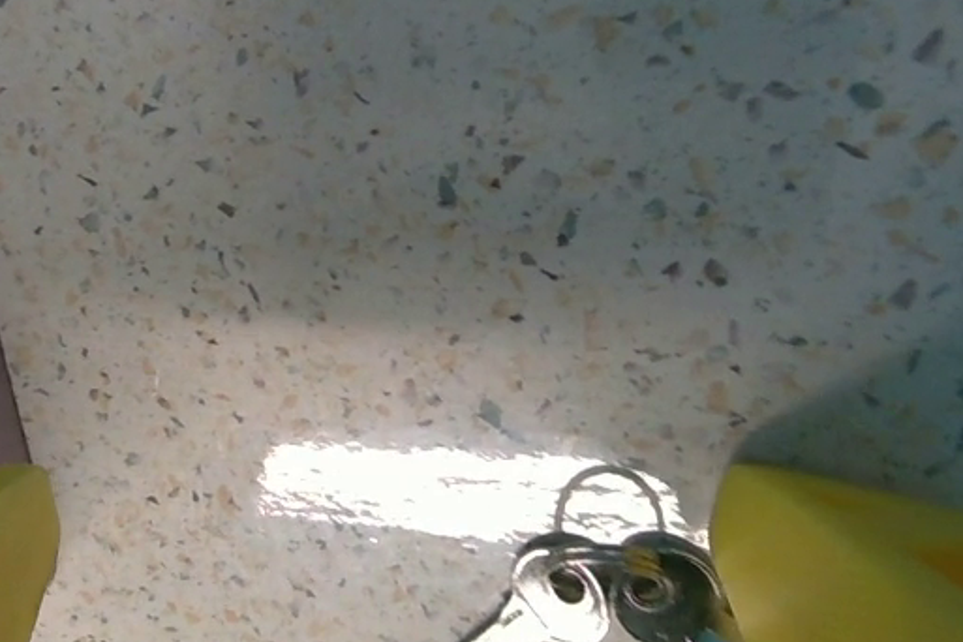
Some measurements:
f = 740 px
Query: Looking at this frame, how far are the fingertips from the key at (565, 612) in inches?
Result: 1.4
